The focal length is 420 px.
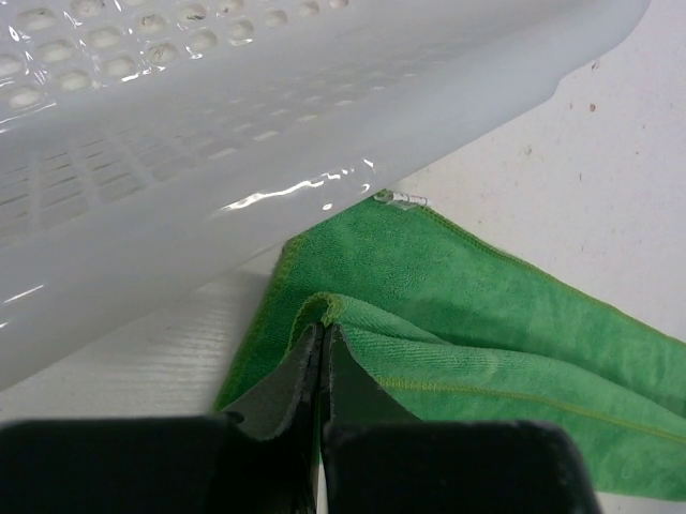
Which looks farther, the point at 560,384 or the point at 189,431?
the point at 560,384

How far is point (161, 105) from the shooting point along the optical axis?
0.14m

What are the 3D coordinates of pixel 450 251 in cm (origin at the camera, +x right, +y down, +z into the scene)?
(5.8, -0.5, 24.0)

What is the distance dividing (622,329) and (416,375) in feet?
0.82

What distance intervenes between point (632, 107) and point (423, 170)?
0.660 feet

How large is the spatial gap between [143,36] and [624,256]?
1.185 ft

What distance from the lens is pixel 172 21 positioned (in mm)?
150

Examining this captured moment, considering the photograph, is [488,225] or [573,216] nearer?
[488,225]

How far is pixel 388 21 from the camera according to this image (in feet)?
0.60

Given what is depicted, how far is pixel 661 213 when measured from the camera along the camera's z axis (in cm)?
35.5

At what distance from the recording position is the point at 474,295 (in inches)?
10.12

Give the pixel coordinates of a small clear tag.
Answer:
(401,199)

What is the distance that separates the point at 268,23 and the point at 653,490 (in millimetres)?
551

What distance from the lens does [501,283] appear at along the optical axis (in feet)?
0.88

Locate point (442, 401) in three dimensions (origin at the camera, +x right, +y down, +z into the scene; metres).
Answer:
(0.051, 0.078, 0.230)

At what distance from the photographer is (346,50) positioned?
170 millimetres

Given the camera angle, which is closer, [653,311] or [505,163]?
[505,163]

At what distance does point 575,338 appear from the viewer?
0.32 metres
